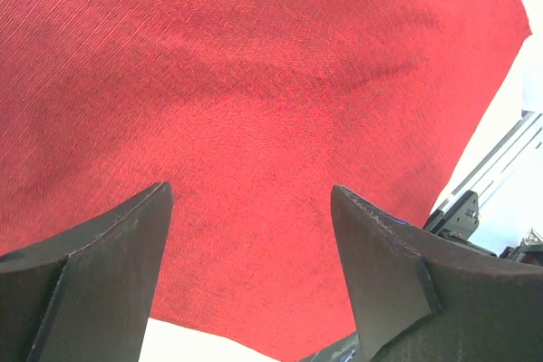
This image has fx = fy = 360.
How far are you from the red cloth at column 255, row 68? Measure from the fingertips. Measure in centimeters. Around 12.6 centimeters, I'd say.
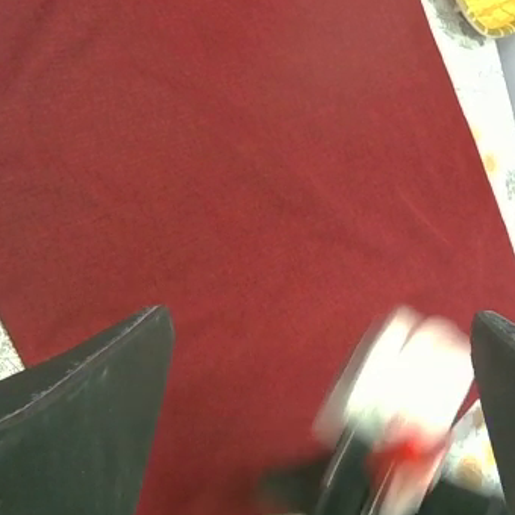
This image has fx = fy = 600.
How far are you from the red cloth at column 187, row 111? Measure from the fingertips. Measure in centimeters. Around 32.2 centimeters, I'd say.
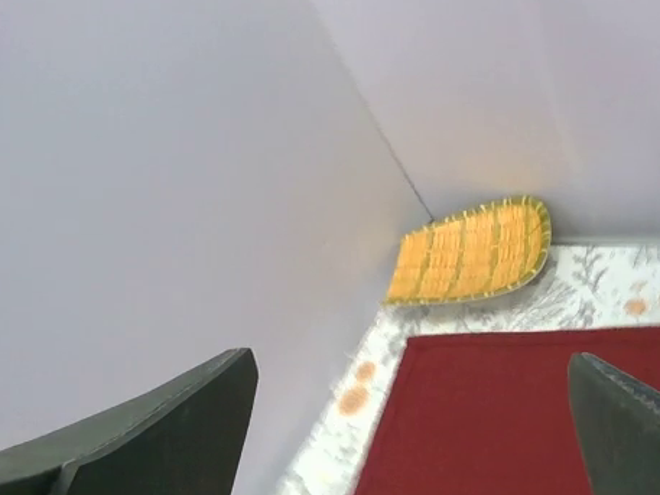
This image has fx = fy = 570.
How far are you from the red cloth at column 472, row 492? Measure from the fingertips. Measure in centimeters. Around 38.9 centimeters, I'd say.
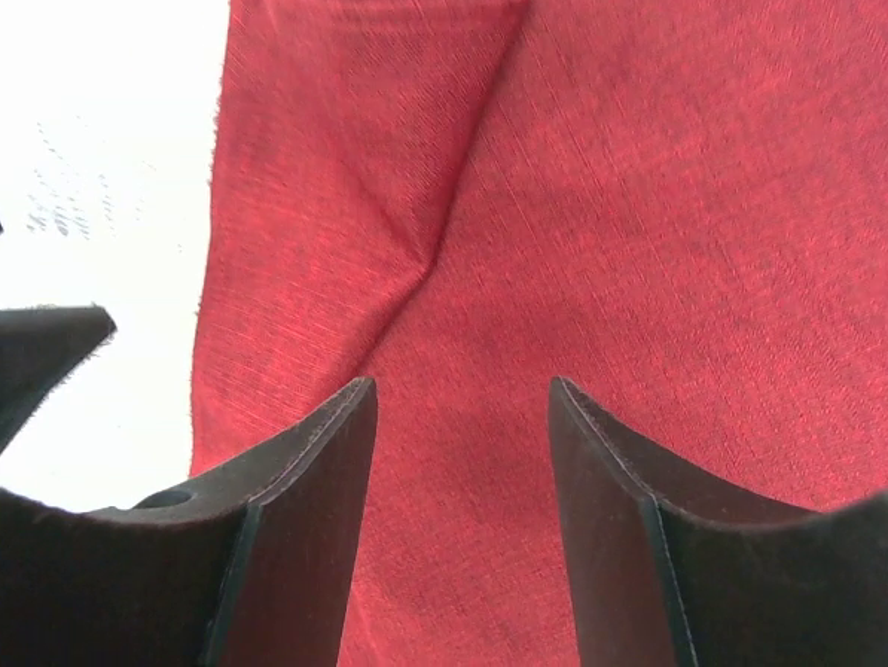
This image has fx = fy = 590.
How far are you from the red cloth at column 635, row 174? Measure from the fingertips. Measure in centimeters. Around 10.1 centimeters, I'd say.
